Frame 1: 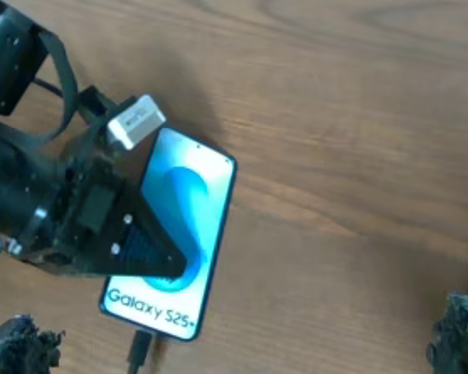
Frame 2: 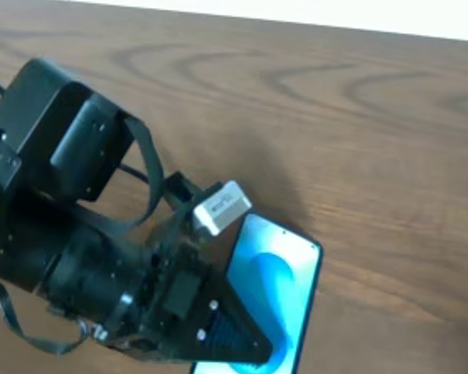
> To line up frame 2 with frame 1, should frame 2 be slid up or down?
Up.
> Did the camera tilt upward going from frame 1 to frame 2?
Yes.
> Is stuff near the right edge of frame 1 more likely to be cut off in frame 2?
Yes.
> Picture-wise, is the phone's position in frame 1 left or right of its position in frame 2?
Left.
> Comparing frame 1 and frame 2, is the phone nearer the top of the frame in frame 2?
No.
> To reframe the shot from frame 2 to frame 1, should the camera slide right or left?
Right.
